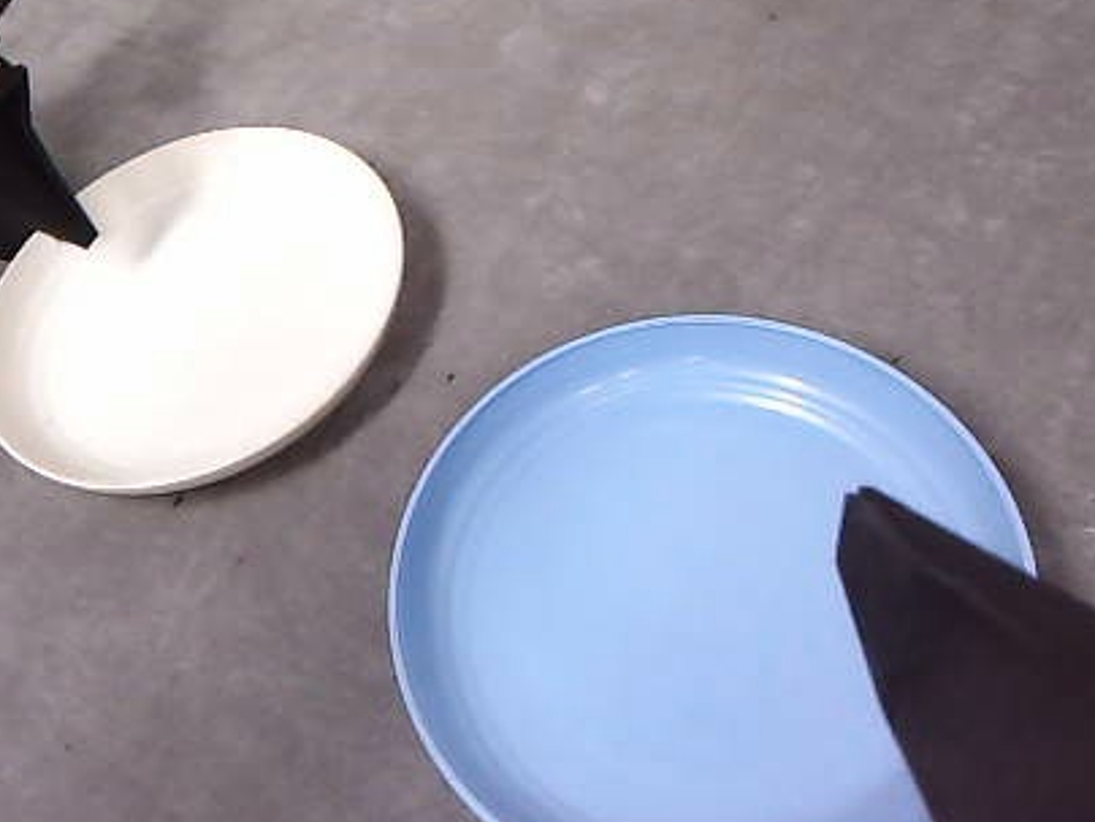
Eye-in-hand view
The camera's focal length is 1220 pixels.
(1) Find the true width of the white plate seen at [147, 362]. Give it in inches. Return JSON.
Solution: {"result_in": 7.6}
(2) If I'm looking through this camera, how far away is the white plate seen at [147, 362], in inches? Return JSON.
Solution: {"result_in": 21.5}
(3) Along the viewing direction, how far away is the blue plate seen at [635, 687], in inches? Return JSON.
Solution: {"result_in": 15.4}
